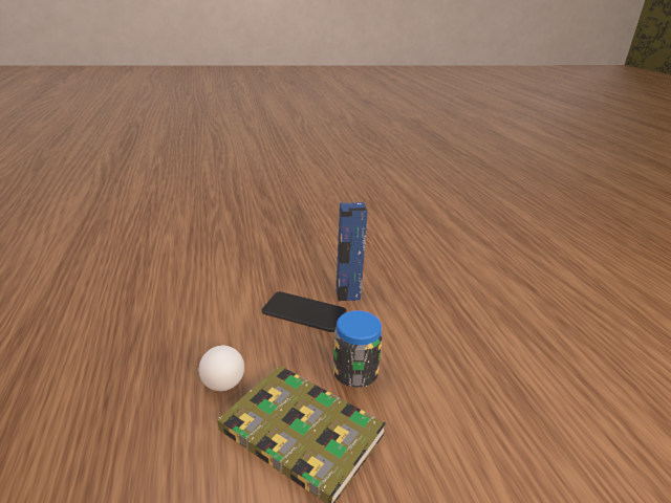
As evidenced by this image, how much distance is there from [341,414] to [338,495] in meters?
0.108

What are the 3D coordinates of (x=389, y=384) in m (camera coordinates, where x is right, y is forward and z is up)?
(0.085, 0.735, -0.208)

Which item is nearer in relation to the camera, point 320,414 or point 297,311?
point 320,414

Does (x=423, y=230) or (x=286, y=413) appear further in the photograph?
(x=423, y=230)

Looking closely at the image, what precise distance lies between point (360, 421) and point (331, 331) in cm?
21.6

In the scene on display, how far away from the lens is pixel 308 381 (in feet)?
2.313

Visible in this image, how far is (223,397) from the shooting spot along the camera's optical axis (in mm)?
700

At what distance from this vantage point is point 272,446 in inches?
23.81

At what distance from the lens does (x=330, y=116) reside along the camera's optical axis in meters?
2.180

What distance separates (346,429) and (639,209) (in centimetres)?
119.9

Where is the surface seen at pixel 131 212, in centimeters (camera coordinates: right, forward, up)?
(-53.6, 123.3, 10.3)

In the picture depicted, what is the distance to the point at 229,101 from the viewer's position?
2384mm

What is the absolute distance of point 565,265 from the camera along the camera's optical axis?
107.3 cm

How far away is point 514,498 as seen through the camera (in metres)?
0.578

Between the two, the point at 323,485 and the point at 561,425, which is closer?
the point at 323,485

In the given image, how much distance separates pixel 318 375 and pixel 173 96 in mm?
2110

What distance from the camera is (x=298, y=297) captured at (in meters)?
0.915

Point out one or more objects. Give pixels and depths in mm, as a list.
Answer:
- box [350, 250]: 867 mm
- ball [221, 368]: 674 mm
- phone [304, 311]: 875 mm
- book [303, 432]: 626 mm
